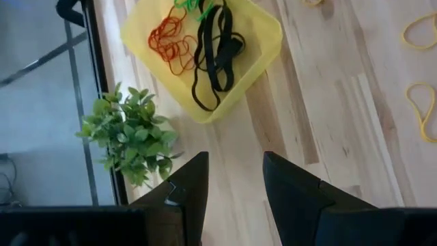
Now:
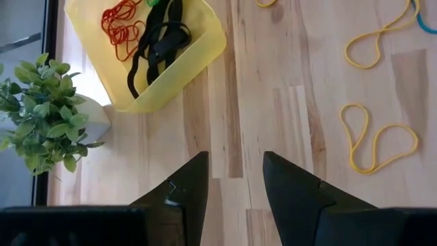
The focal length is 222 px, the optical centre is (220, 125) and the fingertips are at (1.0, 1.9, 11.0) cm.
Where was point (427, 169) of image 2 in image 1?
out of view
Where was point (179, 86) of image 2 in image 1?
[243, 91]
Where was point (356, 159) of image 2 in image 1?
[427, 131]
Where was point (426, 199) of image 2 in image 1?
out of view
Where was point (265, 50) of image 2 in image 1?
[321, 47]
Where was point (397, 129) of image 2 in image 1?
out of view
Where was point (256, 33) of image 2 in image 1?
[309, 31]
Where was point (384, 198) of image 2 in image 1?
out of view
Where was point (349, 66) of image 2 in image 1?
[409, 49]
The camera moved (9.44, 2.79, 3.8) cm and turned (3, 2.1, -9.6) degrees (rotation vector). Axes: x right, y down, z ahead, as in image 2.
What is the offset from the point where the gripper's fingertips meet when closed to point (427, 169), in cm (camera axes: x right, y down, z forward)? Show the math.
Match in image 1: out of view, so can't triangulate
Estimated depth ≈ 22.6 cm
Right of the camera ≈ 21.5 cm
Down from the camera ≈ 4.6 cm
Offset = (right, down, depth) - fingertips = (21.5, 4.6, 22.6) - (1.0, 1.9, 11.0) = (20.5, 2.7, 11.6) cm
Would closing now pinch that exact spot? no
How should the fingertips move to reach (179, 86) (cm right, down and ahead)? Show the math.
Match in image 1: (243, 91)
Lens distortion: small
Corrected for the turn = (243, 91) rotated by (-3, -2.1, 9.6) degrees = (239, 106)
Parallax in x = 239 - 179 = 60 px
Pixels from centre = 239 - 220 = 19 px
Depth = (focal length · move right - pixels from centre · move ahead) / parallax = (222 · 9.44 - 19 · 3.8) / 60 = (2095.68 - 72.2) / 60 = 2023.48 / 60 = 33.7 cm
Right of the camera = (x - centre x) · depth / focal length = (179 - 220) · 33.7 / 222 = -6.2 cm
Down from the camera = (y - centre y) · depth / focal length = (86 - 125) · 33.7 / 222 = -5.9 cm
Offset = (right, down, depth) - fingertips = (-6.2, -5.9, 33.7) - (1.0, 1.9, 11.0) = (-7.2, -7.8, 22.7) cm
Would closing now pinch that exact spot? no
